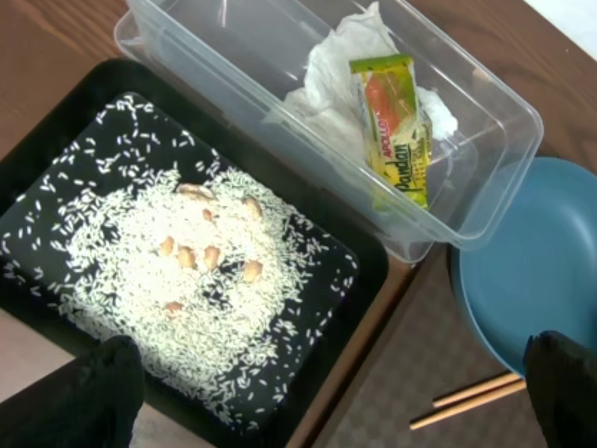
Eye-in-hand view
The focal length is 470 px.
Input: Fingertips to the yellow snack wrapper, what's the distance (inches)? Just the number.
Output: 13
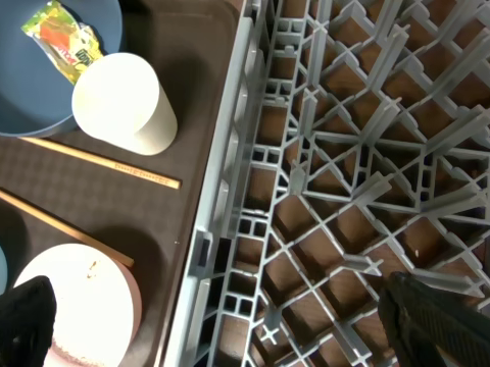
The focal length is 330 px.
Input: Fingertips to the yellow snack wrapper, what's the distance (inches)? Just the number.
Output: 15
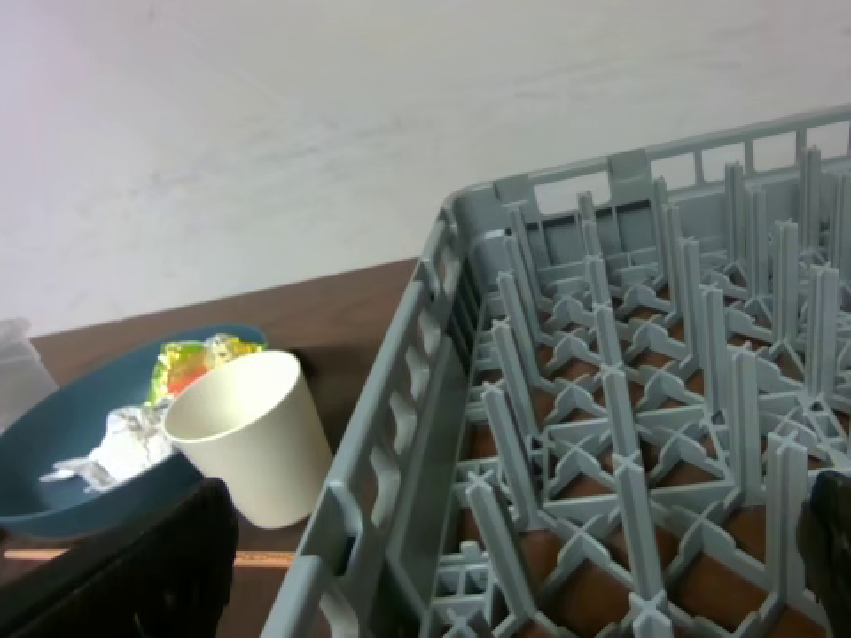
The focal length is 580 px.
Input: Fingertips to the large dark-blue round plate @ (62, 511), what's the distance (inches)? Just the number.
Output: 14
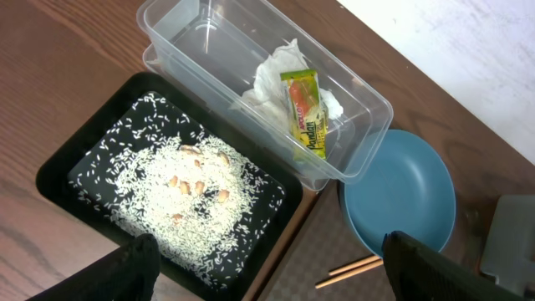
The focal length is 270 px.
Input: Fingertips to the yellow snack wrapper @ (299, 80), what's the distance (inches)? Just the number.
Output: 13
